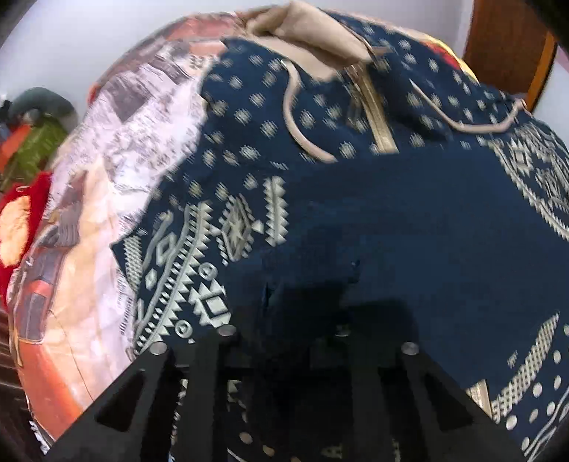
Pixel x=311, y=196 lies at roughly 14.8 cm from the camera.
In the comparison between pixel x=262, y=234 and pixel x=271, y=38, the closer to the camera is pixel x=262, y=234.
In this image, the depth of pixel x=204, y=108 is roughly 18.6 cm.
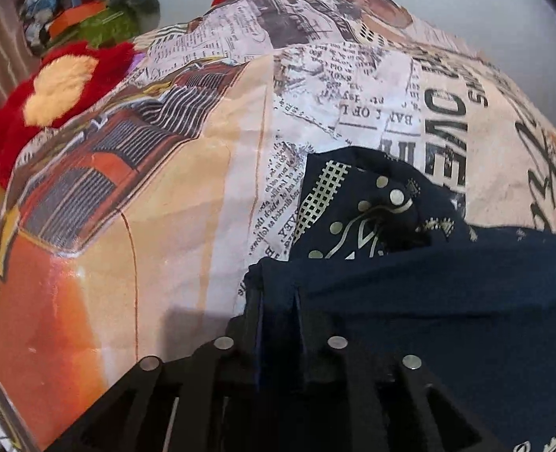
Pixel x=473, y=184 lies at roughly 15.2 cm from the camera.
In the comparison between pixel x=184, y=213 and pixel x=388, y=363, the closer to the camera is pixel x=388, y=363.
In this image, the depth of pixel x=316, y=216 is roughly 14.7 cm.
